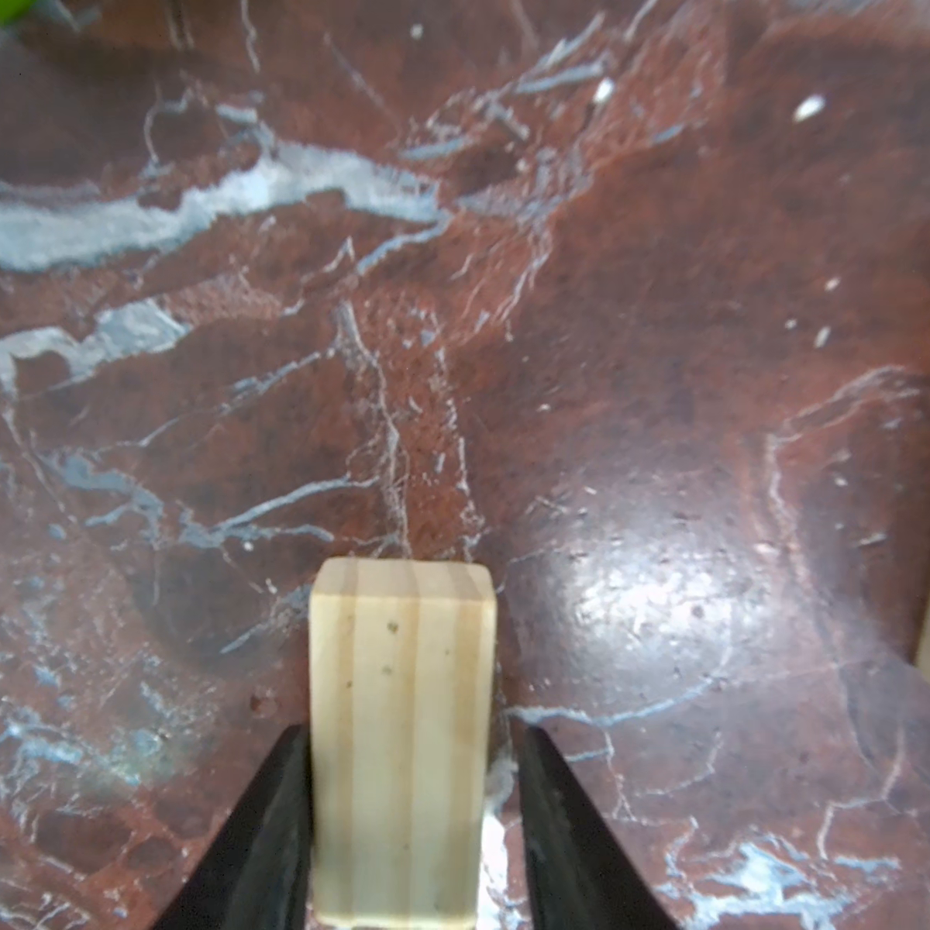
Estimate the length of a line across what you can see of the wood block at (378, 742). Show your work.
Actual size ≈ 2.8 cm
Edges: (311, 740), (486, 747)
Size in pixels = √((486 - 311)² + (747 - 740)²) = 175 px
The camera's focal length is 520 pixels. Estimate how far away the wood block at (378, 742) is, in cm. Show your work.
Distance from the camera = focal length · actual size / size in pixels = 520 · 2.8 / 175 = 8.3 cm
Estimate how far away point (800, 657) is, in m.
0.097
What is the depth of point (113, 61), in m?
0.078
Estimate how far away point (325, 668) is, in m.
0.081
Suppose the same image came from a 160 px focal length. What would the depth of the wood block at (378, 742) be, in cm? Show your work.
Distance from the camera = focal length · actual size / size in pixels = 160 · 2.8 / 175 = 2.6 cm
